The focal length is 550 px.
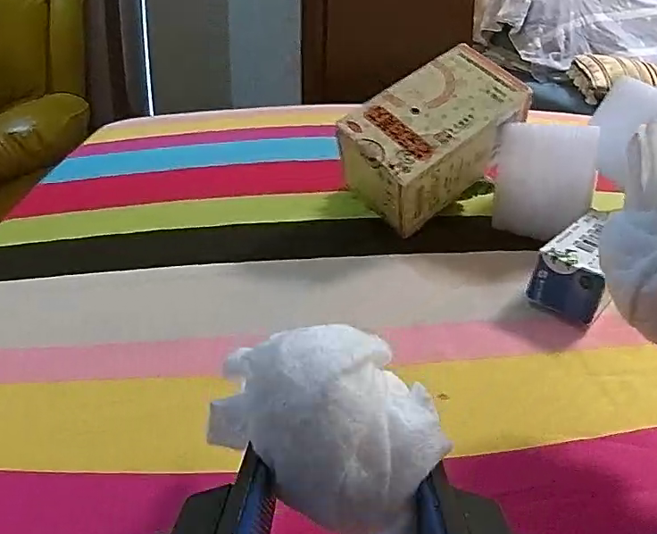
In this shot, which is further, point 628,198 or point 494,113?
point 494,113

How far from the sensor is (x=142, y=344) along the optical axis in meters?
0.213

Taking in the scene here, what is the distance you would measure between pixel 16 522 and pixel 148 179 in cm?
28.8

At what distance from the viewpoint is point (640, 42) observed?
1.589 metres

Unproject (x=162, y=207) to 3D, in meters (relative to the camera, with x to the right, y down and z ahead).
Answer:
(-0.104, -0.038, 0.334)

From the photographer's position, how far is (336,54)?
0.766 metres

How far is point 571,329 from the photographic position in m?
0.216

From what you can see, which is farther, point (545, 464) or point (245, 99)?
point (245, 99)

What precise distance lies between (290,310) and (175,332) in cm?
4.9

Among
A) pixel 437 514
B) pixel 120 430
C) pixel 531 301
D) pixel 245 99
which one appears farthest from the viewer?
pixel 245 99

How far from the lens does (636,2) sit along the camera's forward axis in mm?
1594

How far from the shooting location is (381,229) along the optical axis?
11.86 inches

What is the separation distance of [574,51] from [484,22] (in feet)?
1.183

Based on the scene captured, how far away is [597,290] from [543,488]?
9.4 centimetres

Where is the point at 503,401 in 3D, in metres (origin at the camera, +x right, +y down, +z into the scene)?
(0.061, 0.046, 0.181)

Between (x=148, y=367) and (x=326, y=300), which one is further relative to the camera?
(x=326, y=300)

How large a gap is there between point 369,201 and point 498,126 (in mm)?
80

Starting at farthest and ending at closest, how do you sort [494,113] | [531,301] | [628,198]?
[494,113] > [531,301] > [628,198]

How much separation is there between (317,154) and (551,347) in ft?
0.850

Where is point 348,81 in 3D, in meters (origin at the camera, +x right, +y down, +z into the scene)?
(0.028, -0.276, 0.790)

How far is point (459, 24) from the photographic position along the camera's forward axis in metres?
0.805

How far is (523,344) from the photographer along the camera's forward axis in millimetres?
209

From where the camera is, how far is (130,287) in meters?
0.251
